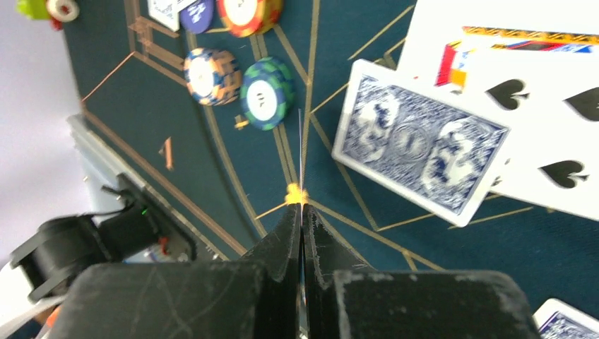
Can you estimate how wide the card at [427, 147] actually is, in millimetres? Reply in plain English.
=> The card at [427, 147] is roughly 62 mm across.
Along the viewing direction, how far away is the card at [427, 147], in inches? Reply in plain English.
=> In this image, the depth of the card at [427, 147] is roughly 6.3 in.
